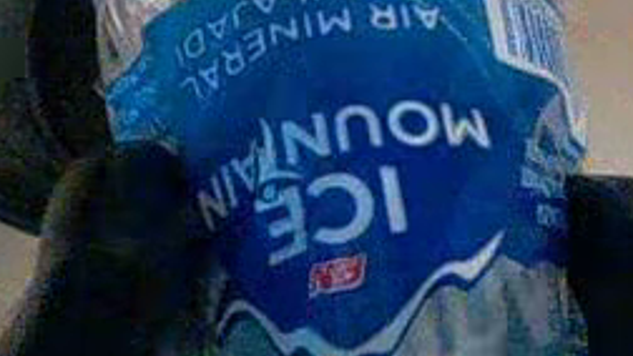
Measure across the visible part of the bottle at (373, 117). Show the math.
Actual span ≈ 4.0 cm
Opposite edges: (169, 142), (576, 94)
Apparent span = √((576 - 169)² + (142 - 94)²) = 410 px
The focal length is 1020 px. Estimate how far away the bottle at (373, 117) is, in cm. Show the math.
Distance = focal length × actual span / apparent span = 1020 × 4.0 / 410 = 10.0 cm
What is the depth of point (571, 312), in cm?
8.8
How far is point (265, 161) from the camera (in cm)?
8.8
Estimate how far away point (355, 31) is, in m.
0.091
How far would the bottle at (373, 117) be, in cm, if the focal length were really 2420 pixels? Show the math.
Distance = focal length × actual span / apparent span = 2420 × 4.0 / 410 = 23.6 cm
